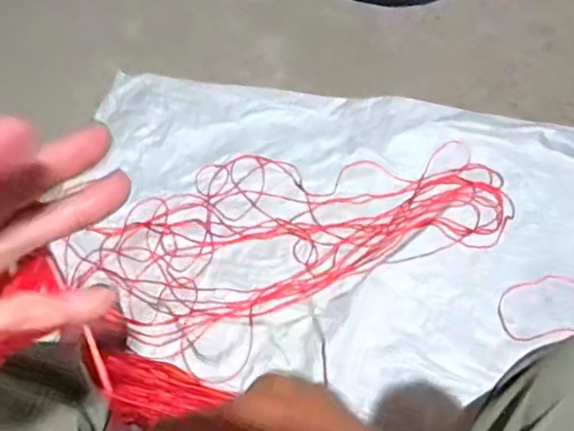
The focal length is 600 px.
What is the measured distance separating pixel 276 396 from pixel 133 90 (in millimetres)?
912

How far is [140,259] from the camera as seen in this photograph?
0.905 meters

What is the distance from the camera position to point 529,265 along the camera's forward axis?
0.903 m

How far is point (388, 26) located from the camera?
1.177 meters

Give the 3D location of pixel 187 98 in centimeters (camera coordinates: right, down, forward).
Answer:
(-17.4, -20.4, 106.0)

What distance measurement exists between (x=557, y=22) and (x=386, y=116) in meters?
0.538

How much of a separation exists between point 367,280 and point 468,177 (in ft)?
0.830

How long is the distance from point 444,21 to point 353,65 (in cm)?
18.9

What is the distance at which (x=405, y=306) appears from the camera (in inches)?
34.71

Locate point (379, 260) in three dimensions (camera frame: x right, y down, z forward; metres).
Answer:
(0.140, 0.068, 0.908)

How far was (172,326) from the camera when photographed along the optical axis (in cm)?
85.2

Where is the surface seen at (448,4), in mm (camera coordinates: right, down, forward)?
(310, -403, 1158)

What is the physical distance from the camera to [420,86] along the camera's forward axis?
1.161m

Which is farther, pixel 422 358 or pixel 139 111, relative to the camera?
pixel 139 111

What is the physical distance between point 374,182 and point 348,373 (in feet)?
1.028

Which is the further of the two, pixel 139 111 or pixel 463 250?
pixel 139 111

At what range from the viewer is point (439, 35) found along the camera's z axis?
1.153 metres

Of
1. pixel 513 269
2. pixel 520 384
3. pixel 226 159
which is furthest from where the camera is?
pixel 226 159

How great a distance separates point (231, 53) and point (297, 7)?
0.160 meters

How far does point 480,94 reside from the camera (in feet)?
3.717

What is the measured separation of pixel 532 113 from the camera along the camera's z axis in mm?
1107

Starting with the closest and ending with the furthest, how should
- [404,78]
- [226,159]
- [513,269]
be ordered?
[513,269], [226,159], [404,78]
